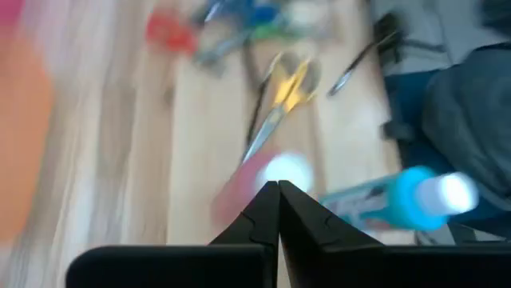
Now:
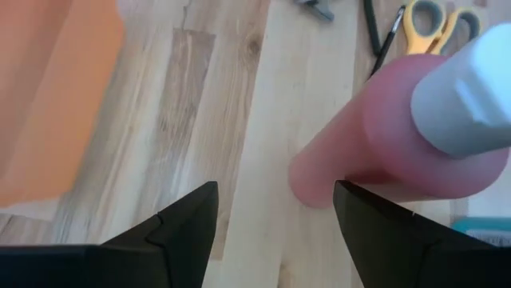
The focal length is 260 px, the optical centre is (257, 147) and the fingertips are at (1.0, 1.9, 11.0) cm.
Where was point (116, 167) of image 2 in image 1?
[65, 205]
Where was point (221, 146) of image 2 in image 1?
[153, 180]
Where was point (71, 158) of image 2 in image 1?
[21, 203]
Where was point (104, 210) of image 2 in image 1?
[59, 242]
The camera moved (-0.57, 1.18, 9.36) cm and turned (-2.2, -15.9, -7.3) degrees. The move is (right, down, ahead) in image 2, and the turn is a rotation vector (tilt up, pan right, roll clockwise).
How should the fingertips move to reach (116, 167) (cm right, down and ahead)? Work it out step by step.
In image 1: (65, 205)
Lens distortion: too large to triangulate
Depth by eye ≈ 20.9 cm
Right of the camera = (x - centre x) * depth / focal length = (116 - 257) * 20.9 / 260 = -11.3 cm
Down from the camera = (y - centre y) * depth / focal length = (167 - 147) * 20.9 / 260 = 1.6 cm
Offset = (right, down, depth) - fingertips = (-11.3, 1.6, 20.9) - (1.0, 1.9, 11.0) = (-12.3, -0.3, 9.9) cm
Would the fingertips close on that exact spot? no
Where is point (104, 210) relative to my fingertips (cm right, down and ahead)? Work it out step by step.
In image 1: (59, 242)
Lens distortion: small
With the camera's turn undone = (59, 242) rotated by (2.2, 15.9, 7.3) degrees = (149, 200)
Disparity in x = 149 - 104 = 45 px
Pixels from centre = 149 - 257 = -108 px
Depth = (focal length * move right - pixels from centre * move ahead) / disparity = (260 * (-0.57) - (-108) * 9.36) / 45 = (-148.2 - (-1010.88)) / 45 = 862.68 / 45 = 19.2 cm
Right of the camera = (x - centre x) * depth / focal length = (104 - 257) * 19.2 / 260 = -11.3 cm
Down from the camera = (y - centre y) * depth / focal length = (210 - 147) * 19.2 / 260 = 4.7 cm
Offset = (right, down, depth) - fingertips = (-11.3, 4.7, 19.2) - (1.0, 1.9, 11.0) = (-12.3, 2.8, 8.2) cm
Would the fingertips close on that exact spot? no
